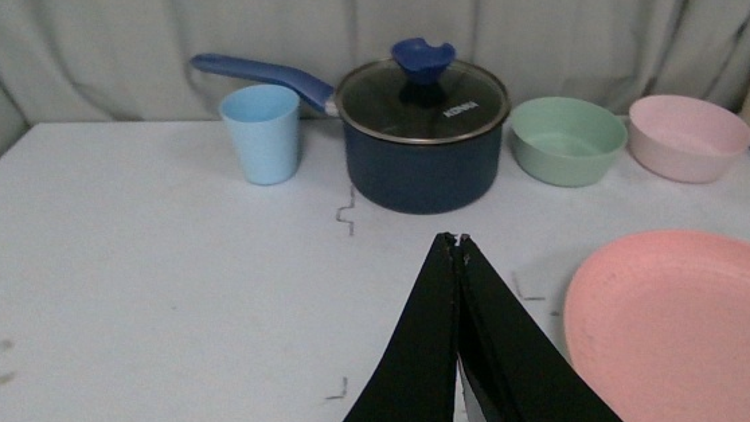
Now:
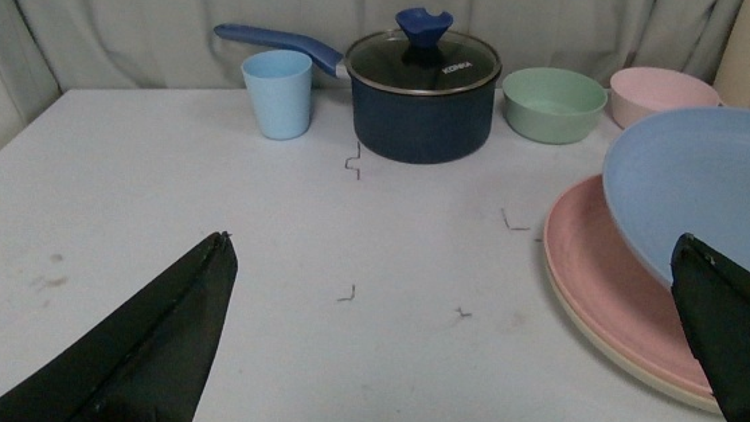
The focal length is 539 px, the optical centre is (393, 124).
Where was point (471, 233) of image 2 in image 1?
hidden
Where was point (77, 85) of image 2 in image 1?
[44, 118]
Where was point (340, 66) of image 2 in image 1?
[330, 103]
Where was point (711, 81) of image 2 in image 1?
[739, 108]
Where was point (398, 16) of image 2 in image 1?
[394, 49]
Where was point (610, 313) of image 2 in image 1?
[644, 418]
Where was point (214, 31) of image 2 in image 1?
[191, 63]
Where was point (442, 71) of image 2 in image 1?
[444, 114]
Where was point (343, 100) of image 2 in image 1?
[335, 133]
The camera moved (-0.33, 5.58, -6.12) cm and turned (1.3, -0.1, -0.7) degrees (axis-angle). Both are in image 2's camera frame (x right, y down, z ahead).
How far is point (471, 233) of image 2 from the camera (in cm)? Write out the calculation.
Same point in image 1: hidden, so can't triangulate
Depth by eye ≈ 48.1 cm
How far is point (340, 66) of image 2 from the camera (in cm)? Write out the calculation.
Same point in image 1: (330, 103)
Lens distortion: small
With the camera's turn undone = (330, 103) rotated by (-1.3, 0.1, 0.7) degrees = (331, 114)
Parallax in y = 114 - 66 = 48 px
Pixels from centre = 114 - 124 = -10 px
Depth = (focal length · move down - pixels from centre · move ahead) / parallax = (539 · 5.58 - (-10) · (-6.12)) / 48 = (3007.62 - 61.2) / 48 = 2946.42 / 48 = 61.4 cm
